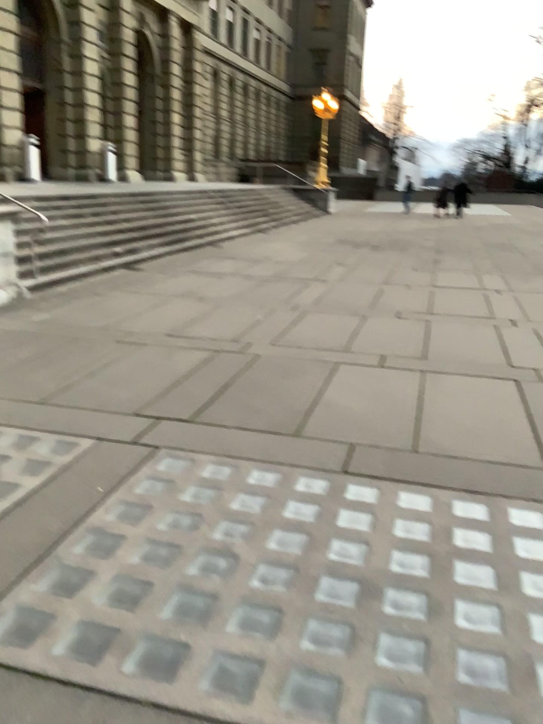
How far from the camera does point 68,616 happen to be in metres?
2.22

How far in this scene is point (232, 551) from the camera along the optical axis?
2.64 m

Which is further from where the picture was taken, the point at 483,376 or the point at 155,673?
the point at 483,376

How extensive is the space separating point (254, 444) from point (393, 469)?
0.85 m

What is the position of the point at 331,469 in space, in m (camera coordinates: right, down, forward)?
(0.34, 0.64, 3.36)

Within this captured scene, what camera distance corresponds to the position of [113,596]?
7.68 ft

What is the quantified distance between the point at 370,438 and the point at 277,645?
1.87m

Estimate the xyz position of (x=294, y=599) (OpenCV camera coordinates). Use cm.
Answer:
(9, 95, 234)

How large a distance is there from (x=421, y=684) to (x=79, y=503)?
5.82 feet

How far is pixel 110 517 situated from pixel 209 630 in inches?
35.0

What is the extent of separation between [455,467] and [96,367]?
2955 millimetres

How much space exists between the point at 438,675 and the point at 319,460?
5.12ft

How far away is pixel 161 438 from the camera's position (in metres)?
3.75

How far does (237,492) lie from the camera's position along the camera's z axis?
3133 millimetres

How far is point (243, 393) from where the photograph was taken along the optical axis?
4.53 m

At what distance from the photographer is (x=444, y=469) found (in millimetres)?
3385

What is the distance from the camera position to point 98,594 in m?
2.35

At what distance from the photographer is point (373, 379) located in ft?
15.9

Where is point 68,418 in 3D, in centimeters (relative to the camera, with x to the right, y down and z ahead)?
(-134, 43, 400)
